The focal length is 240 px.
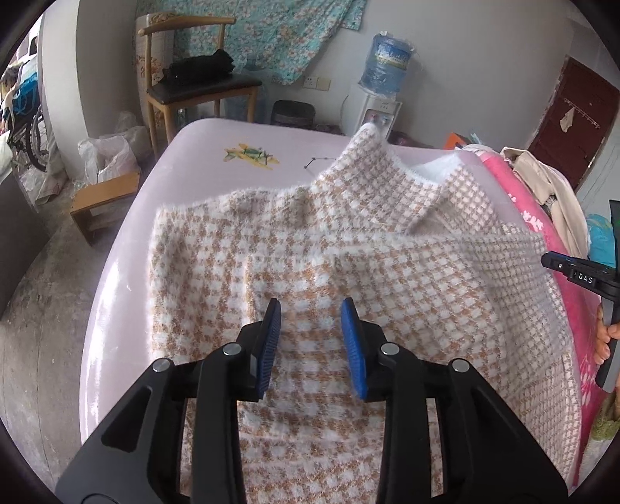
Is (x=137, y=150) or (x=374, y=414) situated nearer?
(x=374, y=414)

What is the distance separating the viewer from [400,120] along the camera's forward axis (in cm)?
152.3

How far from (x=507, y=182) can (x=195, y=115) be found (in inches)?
59.48

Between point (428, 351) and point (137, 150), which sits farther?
point (137, 150)

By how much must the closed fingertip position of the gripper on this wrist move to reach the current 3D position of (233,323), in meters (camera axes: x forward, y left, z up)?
(0.006, 0.048, -0.012)

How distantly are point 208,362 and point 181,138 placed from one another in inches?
12.92

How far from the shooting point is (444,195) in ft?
0.923

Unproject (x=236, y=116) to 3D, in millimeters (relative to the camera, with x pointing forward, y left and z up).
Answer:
(1186, 439, 760)

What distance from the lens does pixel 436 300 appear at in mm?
158

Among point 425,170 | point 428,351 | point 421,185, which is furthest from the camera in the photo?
point 425,170

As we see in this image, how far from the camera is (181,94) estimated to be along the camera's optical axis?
580mm

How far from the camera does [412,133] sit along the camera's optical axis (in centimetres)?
162.4

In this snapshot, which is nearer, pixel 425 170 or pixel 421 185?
pixel 421 185

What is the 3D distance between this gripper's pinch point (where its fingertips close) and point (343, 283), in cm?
2.8

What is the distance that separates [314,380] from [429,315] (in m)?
0.091

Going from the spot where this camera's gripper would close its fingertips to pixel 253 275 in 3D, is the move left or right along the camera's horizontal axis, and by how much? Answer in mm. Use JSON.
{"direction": "left", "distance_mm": 35}

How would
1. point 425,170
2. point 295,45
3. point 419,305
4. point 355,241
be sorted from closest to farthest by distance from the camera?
point 419,305
point 355,241
point 425,170
point 295,45

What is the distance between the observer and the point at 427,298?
158mm

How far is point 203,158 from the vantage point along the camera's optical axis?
0.254 metres

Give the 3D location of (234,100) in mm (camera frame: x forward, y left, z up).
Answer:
(1110, 437, 823)

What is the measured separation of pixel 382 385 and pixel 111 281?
0.625 ft

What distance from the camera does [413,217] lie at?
0.776 feet

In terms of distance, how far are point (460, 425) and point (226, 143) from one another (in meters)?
0.341

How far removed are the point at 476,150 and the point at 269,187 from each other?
1.729 ft

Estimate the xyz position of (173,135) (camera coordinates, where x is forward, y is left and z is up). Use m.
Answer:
(0.650, 0.474, 0.382)

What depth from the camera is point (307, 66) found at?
1.108 meters

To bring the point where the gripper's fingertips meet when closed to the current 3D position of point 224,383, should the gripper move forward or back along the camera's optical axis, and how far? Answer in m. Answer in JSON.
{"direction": "back", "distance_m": 0.071}
